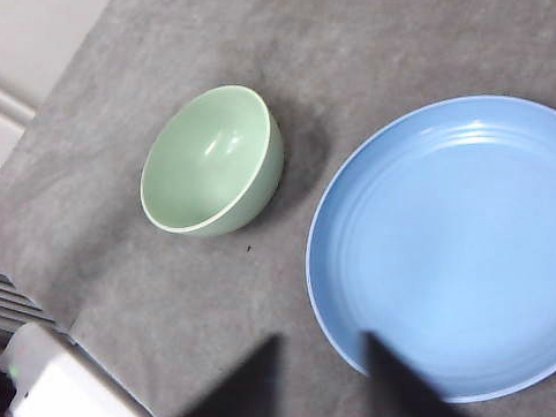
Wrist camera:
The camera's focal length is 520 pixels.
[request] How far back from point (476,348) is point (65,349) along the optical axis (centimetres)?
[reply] Estimated 22.1 centimetres.
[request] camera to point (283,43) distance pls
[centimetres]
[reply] It's 52.0 centimetres away.
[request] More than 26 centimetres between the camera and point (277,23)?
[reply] Yes
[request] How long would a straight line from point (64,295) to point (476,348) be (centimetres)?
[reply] I'd say 42.1 centimetres.
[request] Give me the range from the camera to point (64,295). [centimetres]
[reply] 55.2 centimetres from the camera.
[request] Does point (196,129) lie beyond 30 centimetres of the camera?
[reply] Yes
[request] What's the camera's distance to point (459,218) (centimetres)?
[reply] Close to 33.3 centimetres.
